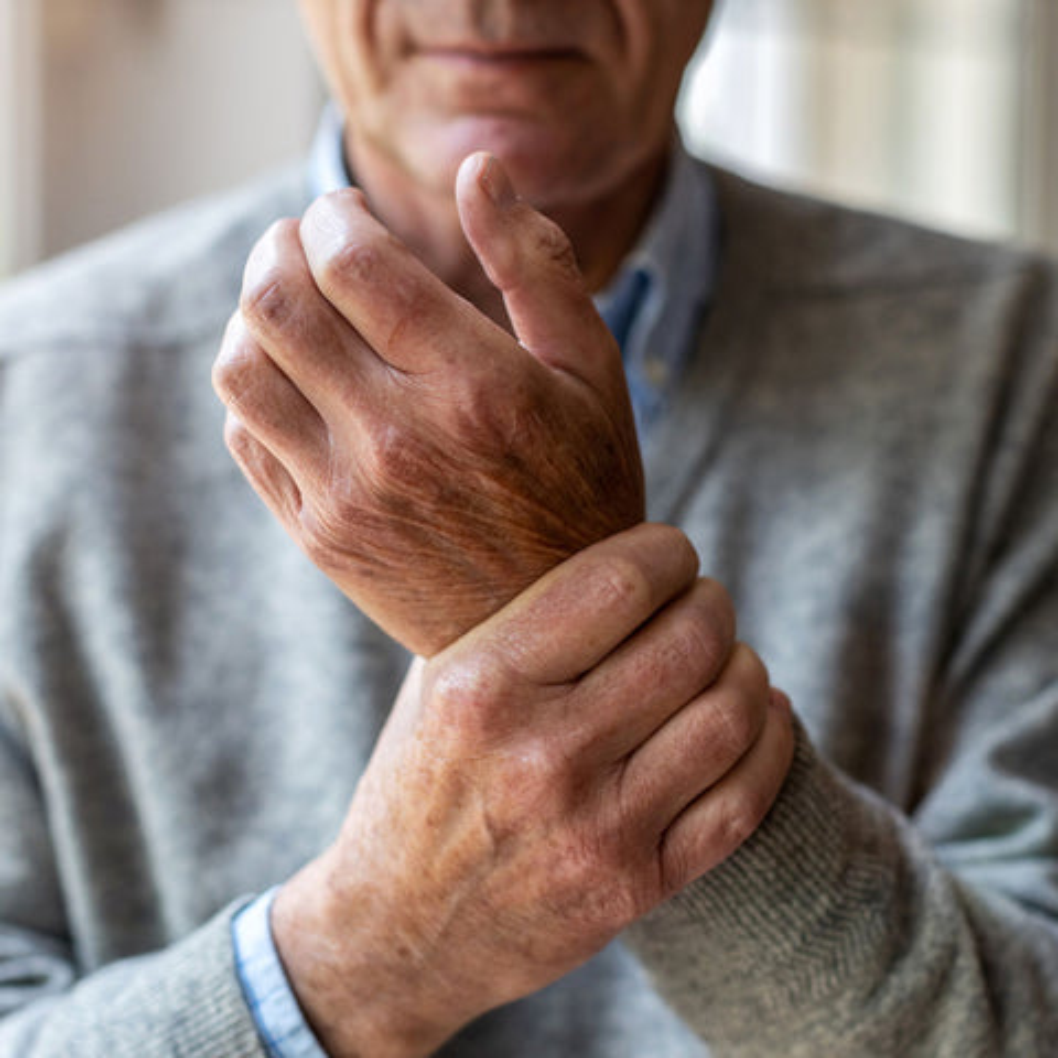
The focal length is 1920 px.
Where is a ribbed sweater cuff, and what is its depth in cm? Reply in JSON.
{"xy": [779, 911], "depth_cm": 55.7}
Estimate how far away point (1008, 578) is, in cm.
72.8
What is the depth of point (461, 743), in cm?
51.3
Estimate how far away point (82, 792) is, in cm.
70.1
